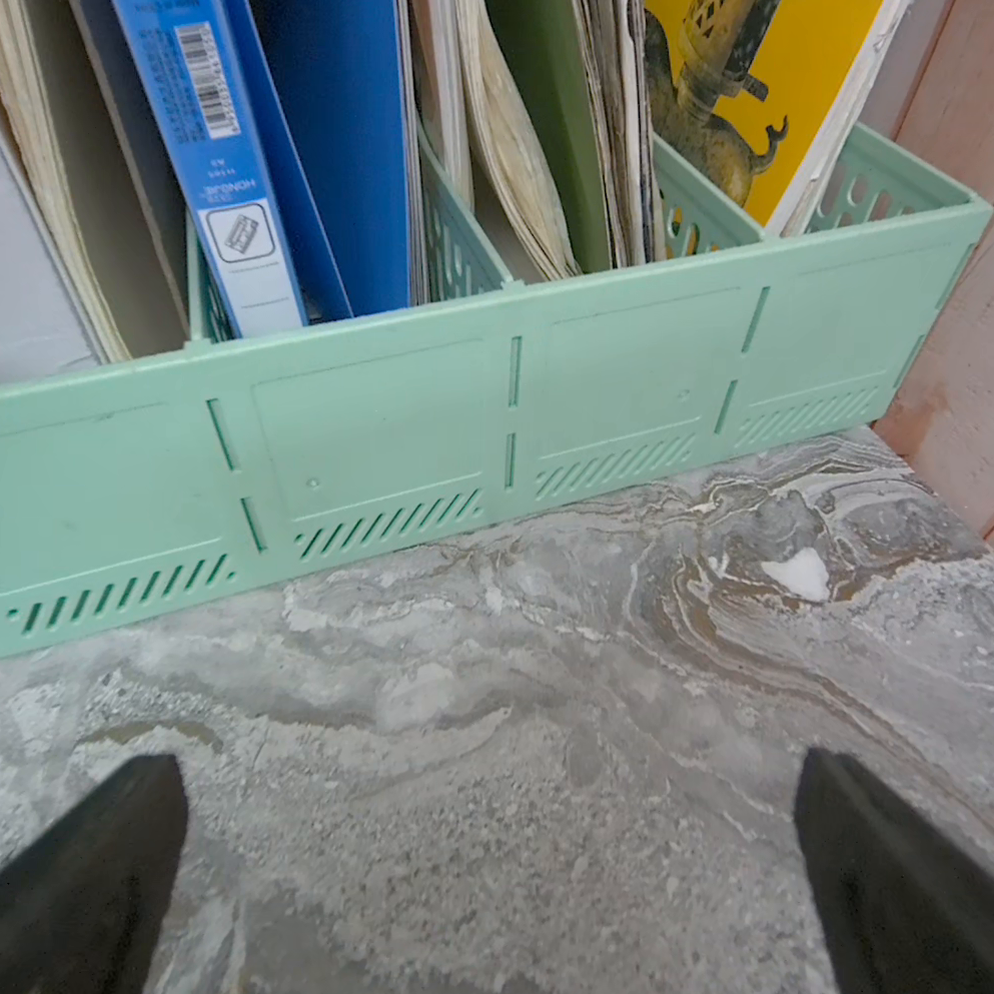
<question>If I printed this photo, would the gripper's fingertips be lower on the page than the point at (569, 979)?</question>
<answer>no</answer>
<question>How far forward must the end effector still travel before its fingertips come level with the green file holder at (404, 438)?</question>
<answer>0.110 m</answer>
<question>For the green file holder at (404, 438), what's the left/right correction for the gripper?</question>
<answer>left by 0.028 m</answer>
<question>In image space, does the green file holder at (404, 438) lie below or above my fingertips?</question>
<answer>above</answer>
